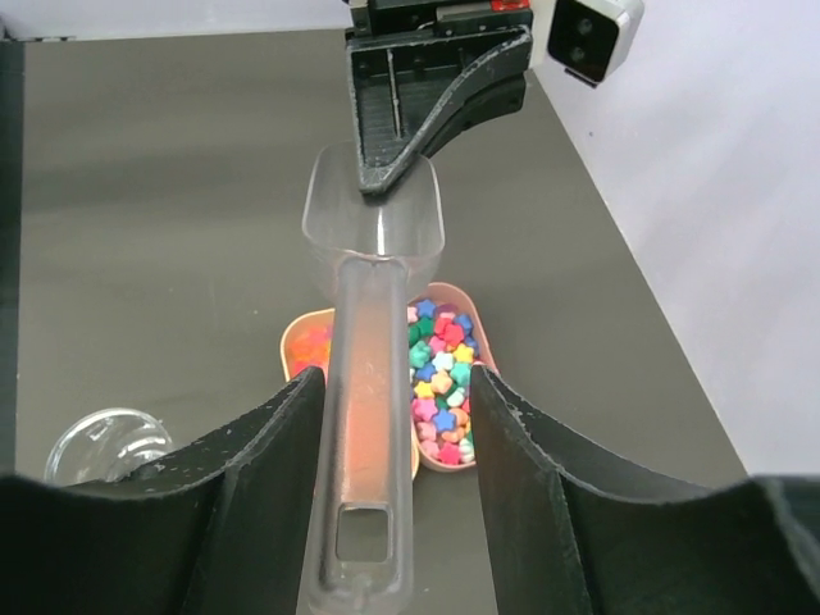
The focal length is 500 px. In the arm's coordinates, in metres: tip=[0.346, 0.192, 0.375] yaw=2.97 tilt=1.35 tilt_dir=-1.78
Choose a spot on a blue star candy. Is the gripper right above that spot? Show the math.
Blue star candy: pixel (445, 419)
Going straight down, the gripper lands at: (328, 507)
Gap right in the image: about 0.105 m
Gap up in the image: about 0.079 m
Image right, in the arm's axes = (cos(yaw), sin(yaw)) = (cos(2.97), sin(2.97)) = (-0.985, 0.171)
Image up, in the arm's axes = (-sin(yaw), cos(yaw)) = (-0.171, -0.985)
Move = gap right * image right + gap up * image up = 0.105 * (-0.985, 0.171) + 0.079 * (-0.171, -0.985) = (-0.117, -0.060) m
Target = tip + move = (0.346, 0.192) + (-0.117, -0.060) = (0.229, 0.132) m
Length of the move = sqrt((-0.117)^2 + (-0.060)^2) = 0.131 m
Lined up (within 0.02 m)? 0.131 >= 0.02, so no
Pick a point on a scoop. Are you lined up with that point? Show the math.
Scoop: pixel (356, 570)
Going straight down, the gripper lands at: (328, 507)
Gap right in the image: about -0.012 m, ignoring height (the point only appears right of the landing spot because of the viewpoint)
Gap up in the image: about -0.051 m
Image right, in the arm's axes = (cos(yaw), sin(yaw)) = (cos(2.97), sin(2.97)) = (-0.985, 0.171)
Image up, in the arm's axes = (-sin(yaw), cos(yaw)) = (-0.171, -0.985)
Move = gap right * image right + gap up * image up = -0.012 * (-0.985, 0.171) + (-0.051) * (-0.171, -0.985) = (0.021, 0.048) m
Target = tip + move = (0.346, 0.192) + (0.021, 0.048) = (0.367, 0.240) m
Length of the move = sqrt(0.021^2 + 0.048^2) = 0.052 m
Lined up (within 0.02 m)? 0.052 >= 0.02, so no
